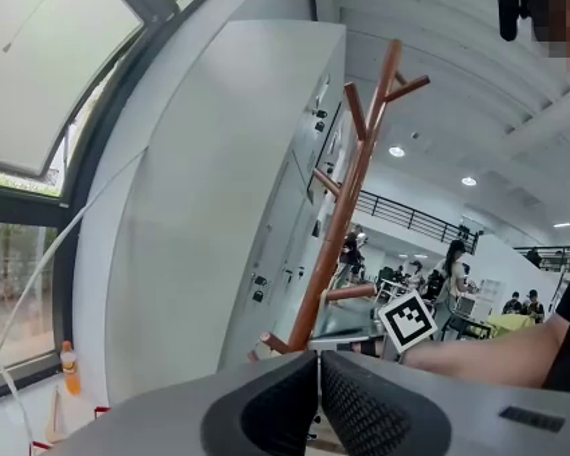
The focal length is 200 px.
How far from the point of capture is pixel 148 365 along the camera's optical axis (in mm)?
473

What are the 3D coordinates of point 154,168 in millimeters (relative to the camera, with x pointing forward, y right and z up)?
(534, -366, 172)

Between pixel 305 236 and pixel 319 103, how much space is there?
65.1 cm

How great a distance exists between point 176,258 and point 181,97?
48.0 centimetres

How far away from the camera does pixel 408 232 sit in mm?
4394

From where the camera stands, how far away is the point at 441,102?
1526 mm

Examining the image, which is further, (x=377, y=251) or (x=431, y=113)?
(x=377, y=251)

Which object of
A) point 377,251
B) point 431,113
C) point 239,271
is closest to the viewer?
point 239,271

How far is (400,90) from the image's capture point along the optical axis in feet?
1.063

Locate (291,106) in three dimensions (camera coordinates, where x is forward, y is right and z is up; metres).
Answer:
(0.464, 0.009, 0.294)

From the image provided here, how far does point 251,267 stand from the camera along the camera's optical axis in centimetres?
46.6

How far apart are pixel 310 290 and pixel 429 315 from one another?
191 millimetres

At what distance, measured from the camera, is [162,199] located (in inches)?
20.06

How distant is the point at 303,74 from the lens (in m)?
0.473

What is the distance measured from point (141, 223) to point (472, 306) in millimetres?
3368

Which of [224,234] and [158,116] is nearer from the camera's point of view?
[224,234]

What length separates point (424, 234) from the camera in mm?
4296

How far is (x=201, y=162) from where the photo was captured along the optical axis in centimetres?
49.5

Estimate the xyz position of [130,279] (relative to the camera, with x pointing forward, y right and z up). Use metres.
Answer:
(0.508, -0.443, -0.133)

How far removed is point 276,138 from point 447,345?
523 millimetres

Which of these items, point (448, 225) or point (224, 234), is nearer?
point (224, 234)

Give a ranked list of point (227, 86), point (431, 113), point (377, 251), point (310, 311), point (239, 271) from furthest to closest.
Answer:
point (377, 251) > point (431, 113) > point (227, 86) > point (239, 271) > point (310, 311)

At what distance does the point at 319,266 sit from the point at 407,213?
201.00 inches
